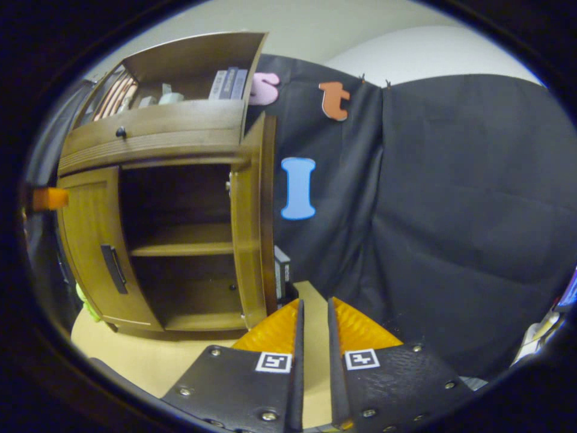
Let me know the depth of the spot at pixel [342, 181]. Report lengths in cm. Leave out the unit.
86.1

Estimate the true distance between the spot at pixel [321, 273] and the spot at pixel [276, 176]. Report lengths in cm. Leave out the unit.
55.8

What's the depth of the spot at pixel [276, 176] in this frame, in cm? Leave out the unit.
80.6

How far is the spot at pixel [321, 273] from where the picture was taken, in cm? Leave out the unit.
89.1

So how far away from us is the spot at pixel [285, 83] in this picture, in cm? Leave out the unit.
72.0

